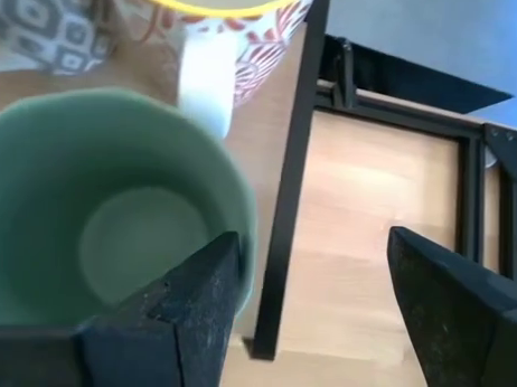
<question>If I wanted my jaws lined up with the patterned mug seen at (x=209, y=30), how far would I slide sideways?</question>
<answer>Roughly 33 mm left for the patterned mug seen at (x=209, y=30).</answer>
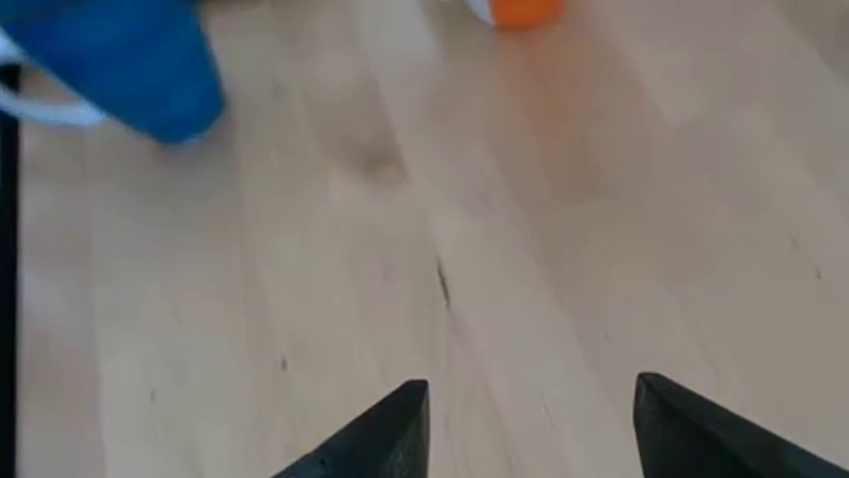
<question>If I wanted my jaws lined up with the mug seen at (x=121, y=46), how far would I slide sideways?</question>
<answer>Roughly 185 mm left for the mug seen at (x=121, y=46).</answer>
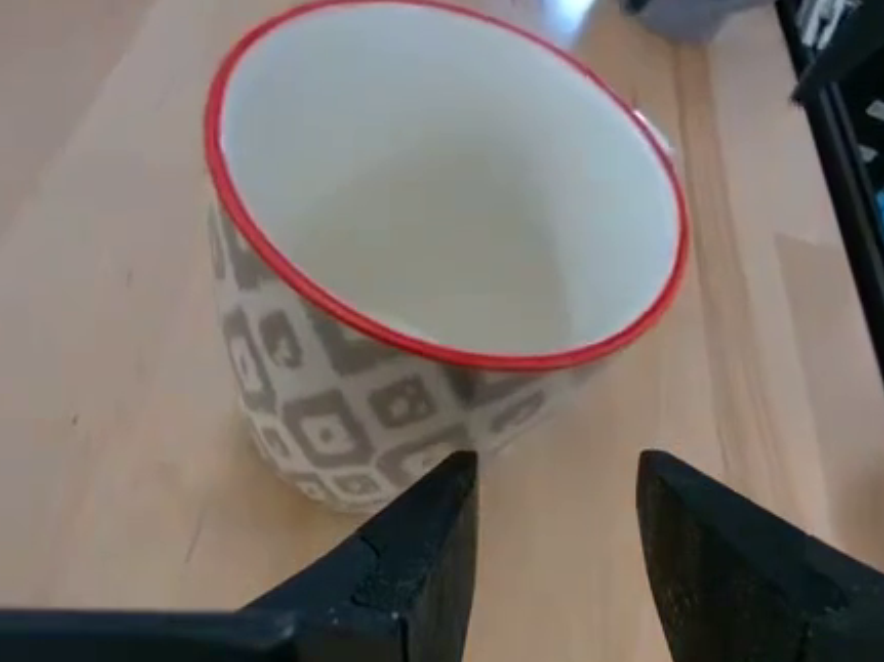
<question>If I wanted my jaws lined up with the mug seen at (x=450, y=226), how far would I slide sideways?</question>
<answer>Roughly 21 mm left for the mug seen at (x=450, y=226).</answer>
